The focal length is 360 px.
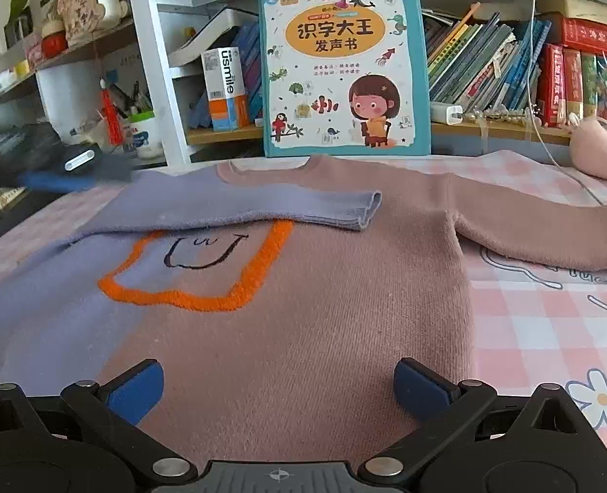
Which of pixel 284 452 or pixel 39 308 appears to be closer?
pixel 284 452

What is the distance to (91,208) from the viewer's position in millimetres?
455

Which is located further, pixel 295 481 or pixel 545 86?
pixel 545 86

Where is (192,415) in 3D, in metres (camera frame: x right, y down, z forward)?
(-0.047, 0.072, 0.138)

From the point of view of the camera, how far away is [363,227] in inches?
10.54

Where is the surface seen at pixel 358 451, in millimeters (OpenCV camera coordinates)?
(22, 75, 118)

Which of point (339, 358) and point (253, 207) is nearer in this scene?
point (339, 358)

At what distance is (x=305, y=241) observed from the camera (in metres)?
0.260

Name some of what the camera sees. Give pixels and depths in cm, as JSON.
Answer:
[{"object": "pink-and-lilac knit sweater", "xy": [312, 302], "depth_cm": 19.9}]

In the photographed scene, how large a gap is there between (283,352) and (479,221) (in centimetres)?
19.8

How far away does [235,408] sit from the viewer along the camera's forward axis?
14.0cm

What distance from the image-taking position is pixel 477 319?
7.23 inches

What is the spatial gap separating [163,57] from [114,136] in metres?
0.207

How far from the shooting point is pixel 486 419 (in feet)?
0.243

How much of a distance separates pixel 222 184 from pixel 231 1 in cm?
49.8

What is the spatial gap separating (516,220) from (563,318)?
0.119 metres

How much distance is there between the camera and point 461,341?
155 millimetres

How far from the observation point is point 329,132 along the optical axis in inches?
19.69
